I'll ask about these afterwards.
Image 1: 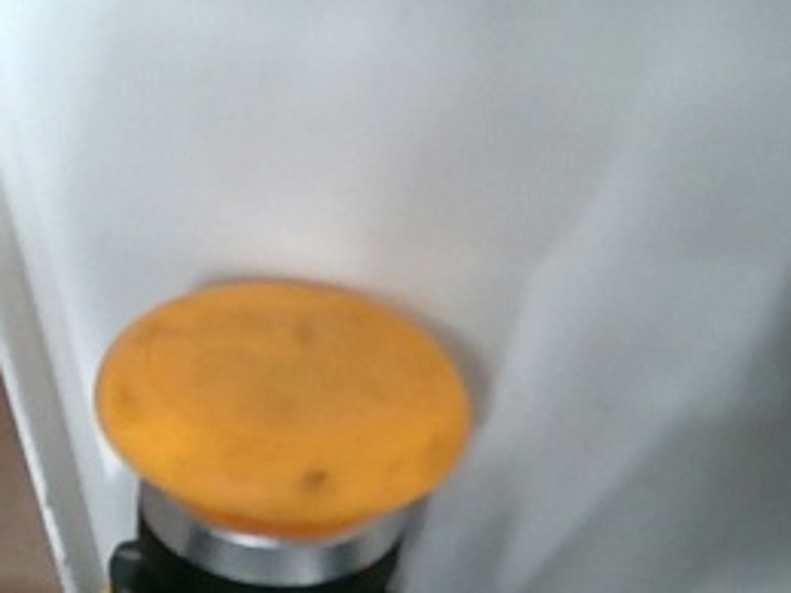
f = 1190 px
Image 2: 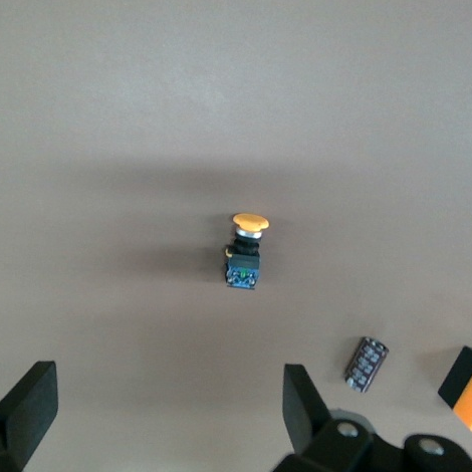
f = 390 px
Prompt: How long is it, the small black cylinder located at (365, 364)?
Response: Approx. 66 mm.

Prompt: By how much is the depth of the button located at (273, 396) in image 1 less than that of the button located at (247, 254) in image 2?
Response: 302 mm.

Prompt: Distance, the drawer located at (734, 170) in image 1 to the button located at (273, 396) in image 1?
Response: Approx. 55 mm.

